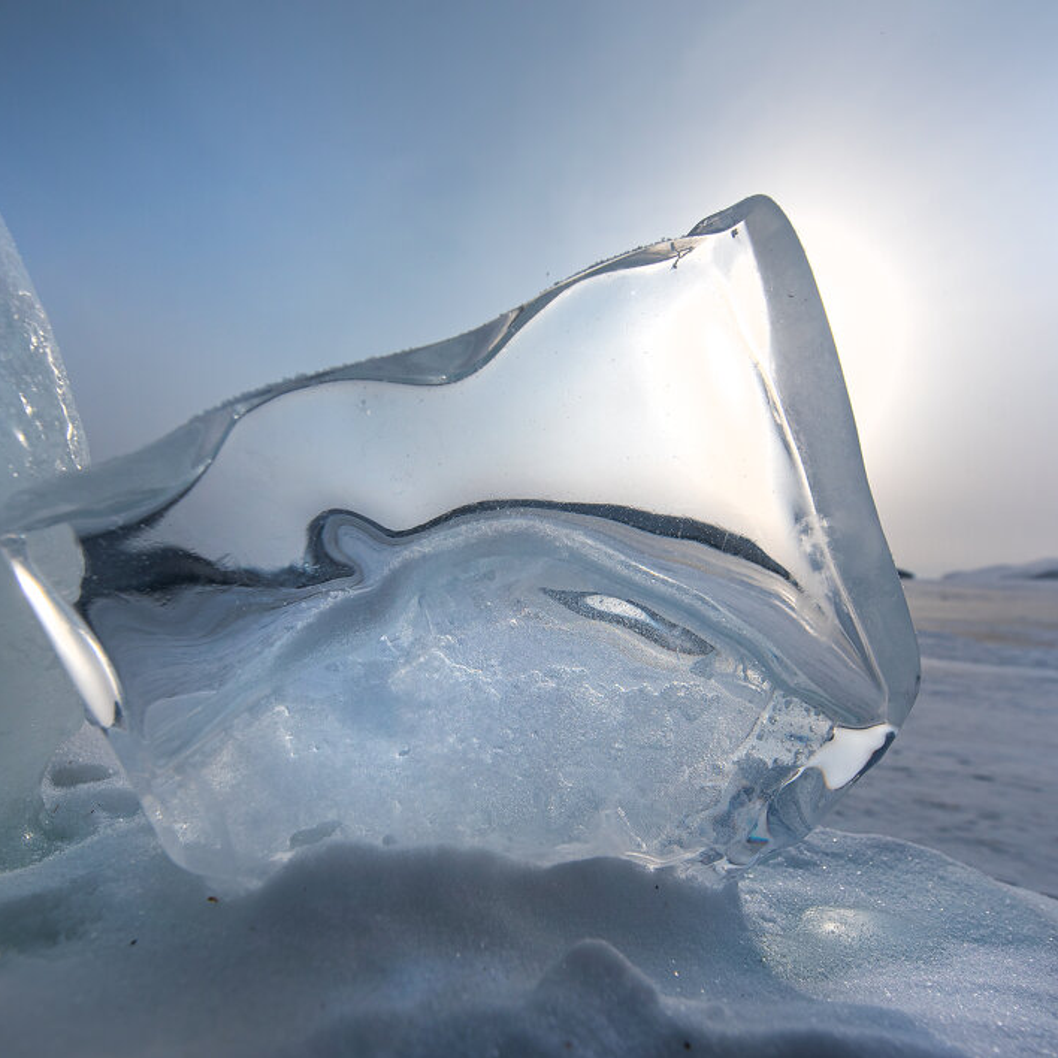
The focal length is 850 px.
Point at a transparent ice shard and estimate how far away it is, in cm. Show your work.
Pixel: (502, 585)
Edge pixels: (65, 664), (874, 513)
Span in the image = √((874 − 65)² + (664 − 513)²) = 823 px
Actual span ≈ 30.0 cm
Depth = focal length × actual span ÷ span in the image = 850 × 30.0 ÷ 823 = 31.0 cm
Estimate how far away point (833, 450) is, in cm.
29.7
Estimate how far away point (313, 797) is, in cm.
29.6
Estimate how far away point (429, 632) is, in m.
0.32
